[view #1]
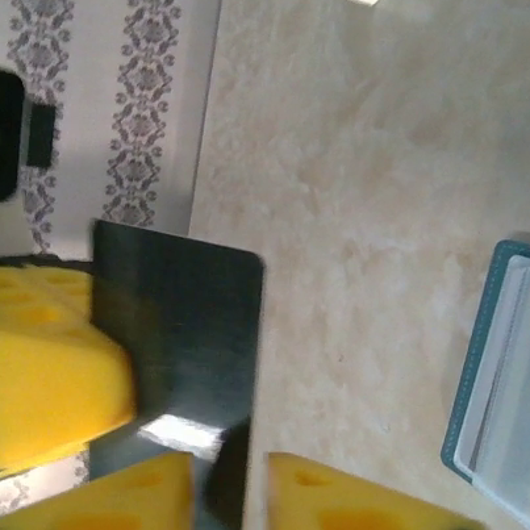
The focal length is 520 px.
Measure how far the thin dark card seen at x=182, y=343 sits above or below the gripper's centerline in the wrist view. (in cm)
up by 2.1
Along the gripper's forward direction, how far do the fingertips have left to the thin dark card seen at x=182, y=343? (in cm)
1.2
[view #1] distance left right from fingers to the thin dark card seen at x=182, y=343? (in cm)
left by 0.9
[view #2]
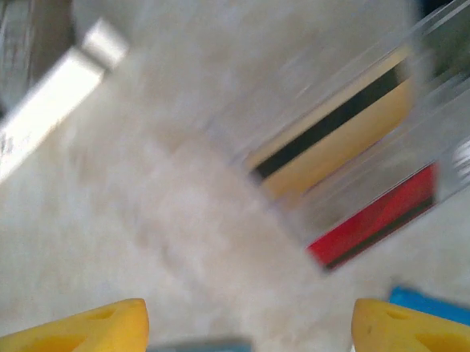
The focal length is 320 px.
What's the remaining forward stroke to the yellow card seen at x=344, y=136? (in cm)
8.5
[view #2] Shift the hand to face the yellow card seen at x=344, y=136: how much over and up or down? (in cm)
right by 4.7 and up by 3.1
